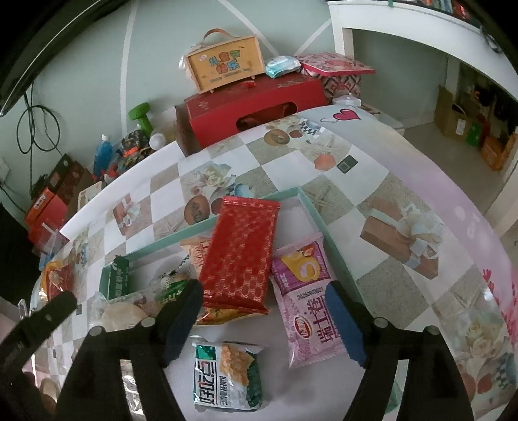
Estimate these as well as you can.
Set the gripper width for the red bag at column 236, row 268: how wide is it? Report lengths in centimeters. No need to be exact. 5 centimeters
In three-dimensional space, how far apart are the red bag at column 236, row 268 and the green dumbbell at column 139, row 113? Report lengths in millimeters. 567 millimeters
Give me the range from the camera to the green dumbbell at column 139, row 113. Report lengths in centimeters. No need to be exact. 43 centimeters
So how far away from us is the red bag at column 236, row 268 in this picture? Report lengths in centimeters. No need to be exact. 16 centimeters
